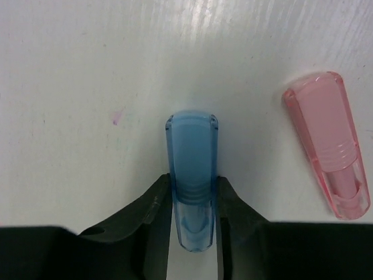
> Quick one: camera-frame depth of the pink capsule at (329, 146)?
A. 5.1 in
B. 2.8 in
A
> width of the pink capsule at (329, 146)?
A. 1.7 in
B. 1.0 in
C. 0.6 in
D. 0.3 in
B
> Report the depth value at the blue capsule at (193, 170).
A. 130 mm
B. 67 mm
A
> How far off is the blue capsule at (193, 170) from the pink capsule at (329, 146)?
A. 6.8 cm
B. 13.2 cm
A
